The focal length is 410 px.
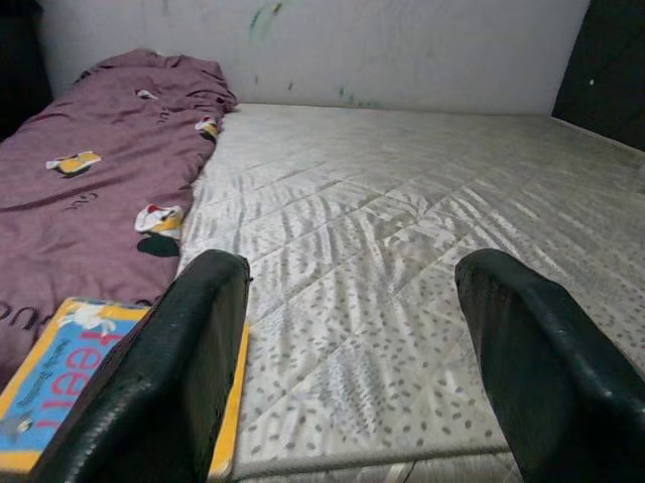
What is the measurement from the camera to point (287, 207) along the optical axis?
707 mm

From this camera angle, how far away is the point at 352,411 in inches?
14.13

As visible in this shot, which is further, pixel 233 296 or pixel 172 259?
pixel 172 259

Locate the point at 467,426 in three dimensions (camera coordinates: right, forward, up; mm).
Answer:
(125, 353, -164)

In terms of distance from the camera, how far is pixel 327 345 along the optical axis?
42.7cm

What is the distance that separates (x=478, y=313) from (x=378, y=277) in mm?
450

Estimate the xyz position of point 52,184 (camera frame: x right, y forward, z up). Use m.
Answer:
(-0.454, 0.686, 0.088)

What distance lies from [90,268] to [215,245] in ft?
0.539

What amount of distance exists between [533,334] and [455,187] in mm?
820

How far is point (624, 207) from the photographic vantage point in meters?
0.825

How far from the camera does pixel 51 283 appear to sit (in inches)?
16.67

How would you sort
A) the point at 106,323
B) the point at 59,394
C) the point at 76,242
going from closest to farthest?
the point at 59,394 < the point at 106,323 < the point at 76,242

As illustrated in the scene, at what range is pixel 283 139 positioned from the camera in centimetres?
106.4

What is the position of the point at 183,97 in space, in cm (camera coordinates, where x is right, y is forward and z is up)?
(-39.6, 116.2, 39.8)

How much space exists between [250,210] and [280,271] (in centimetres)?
18.7

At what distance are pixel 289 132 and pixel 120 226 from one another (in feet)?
2.130

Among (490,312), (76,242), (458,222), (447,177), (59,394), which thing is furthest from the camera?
(447,177)

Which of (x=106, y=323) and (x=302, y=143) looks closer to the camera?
(x=106, y=323)

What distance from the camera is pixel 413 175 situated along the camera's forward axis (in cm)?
88.8

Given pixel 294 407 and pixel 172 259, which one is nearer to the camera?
pixel 294 407

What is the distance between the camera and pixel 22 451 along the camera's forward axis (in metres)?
0.287

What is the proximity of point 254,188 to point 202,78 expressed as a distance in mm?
656

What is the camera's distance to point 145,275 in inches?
18.88
